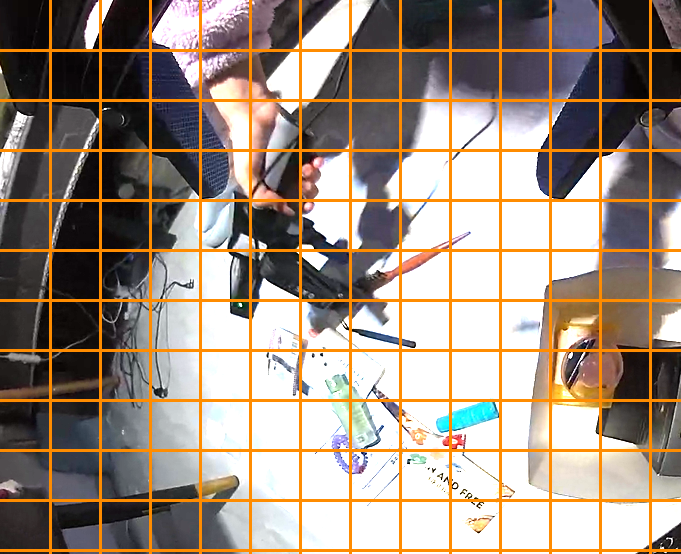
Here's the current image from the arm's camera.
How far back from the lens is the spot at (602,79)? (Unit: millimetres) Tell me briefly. The spot at (602,79) sits about 64 millimeters away.
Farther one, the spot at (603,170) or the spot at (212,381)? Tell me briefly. That would be the spot at (212,381).
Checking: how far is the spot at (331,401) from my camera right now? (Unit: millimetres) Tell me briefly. 421 millimeters or so.
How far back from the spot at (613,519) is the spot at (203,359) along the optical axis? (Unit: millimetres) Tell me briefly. Roughly 433 millimeters farther from the camera.
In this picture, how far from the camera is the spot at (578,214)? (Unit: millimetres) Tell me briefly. 319 millimeters or so.
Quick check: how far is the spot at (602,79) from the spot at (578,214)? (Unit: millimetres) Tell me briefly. Looks like 311 millimeters.
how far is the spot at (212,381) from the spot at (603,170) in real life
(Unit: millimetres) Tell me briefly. Looks like 668 millimeters.
